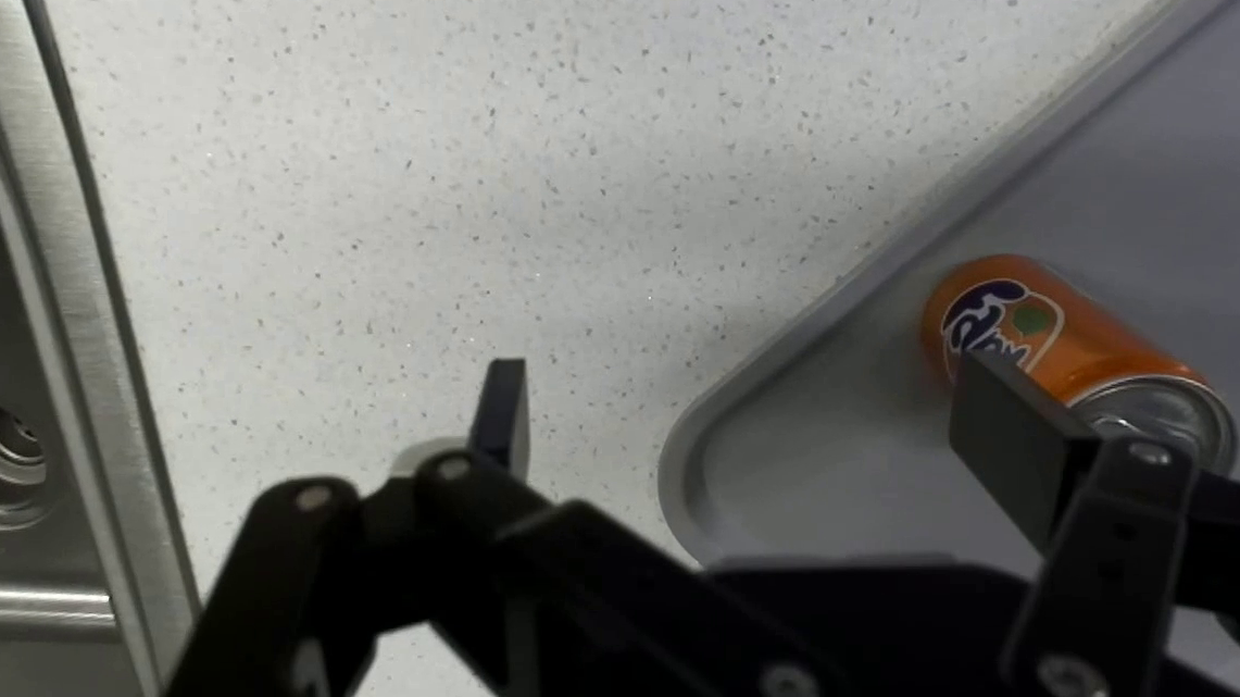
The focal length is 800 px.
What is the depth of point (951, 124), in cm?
30.4
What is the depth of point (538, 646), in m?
0.101
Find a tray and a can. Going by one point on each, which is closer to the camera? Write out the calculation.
Tray: pixel (809, 472), depth ≈ 35.9 cm
Can: pixel (1006, 309), depth ≈ 27.9 cm
Compare the depths: 27.9 < 35.9
Answer: can
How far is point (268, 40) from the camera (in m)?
0.310
